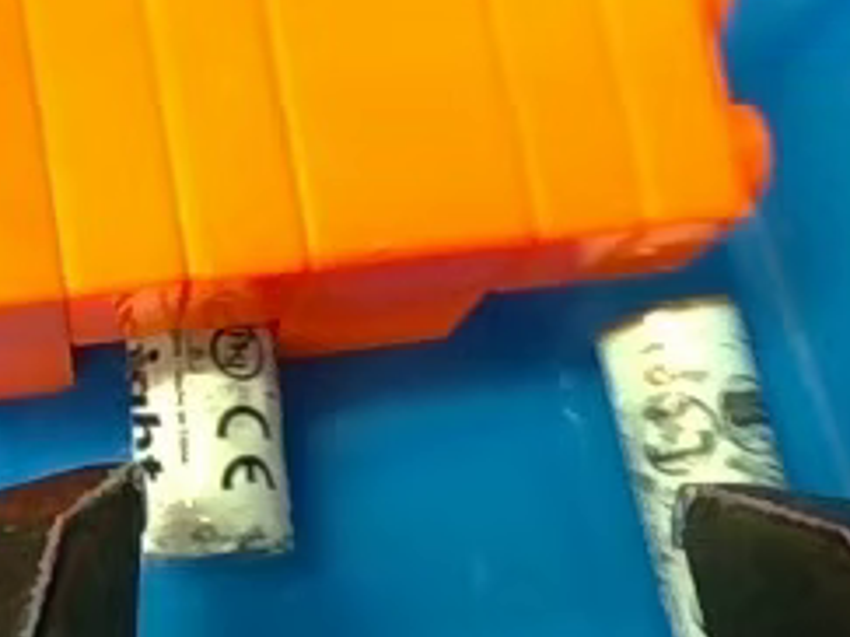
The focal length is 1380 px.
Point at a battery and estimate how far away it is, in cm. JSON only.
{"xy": [208, 442], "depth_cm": 11.7}
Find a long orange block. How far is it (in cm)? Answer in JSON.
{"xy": [257, 124], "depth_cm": 10.4}
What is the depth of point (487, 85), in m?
0.108
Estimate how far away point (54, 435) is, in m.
0.126
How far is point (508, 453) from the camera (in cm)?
13.3
